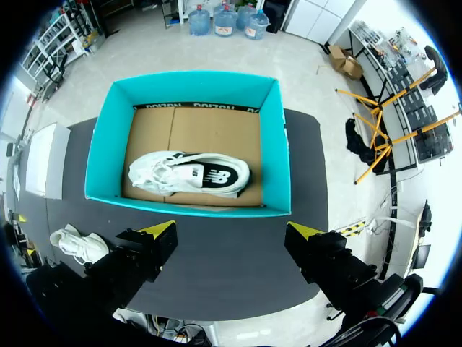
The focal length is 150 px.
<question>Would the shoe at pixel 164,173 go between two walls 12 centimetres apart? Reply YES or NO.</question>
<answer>YES.</answer>
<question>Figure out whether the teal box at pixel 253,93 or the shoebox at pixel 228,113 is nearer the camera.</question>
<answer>teal box</answer>
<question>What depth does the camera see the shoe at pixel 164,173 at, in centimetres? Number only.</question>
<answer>29.7</answer>
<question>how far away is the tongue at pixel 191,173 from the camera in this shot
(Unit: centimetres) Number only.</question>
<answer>29.6</answer>
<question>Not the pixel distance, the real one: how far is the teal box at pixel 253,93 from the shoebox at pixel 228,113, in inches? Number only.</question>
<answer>4.0</answer>
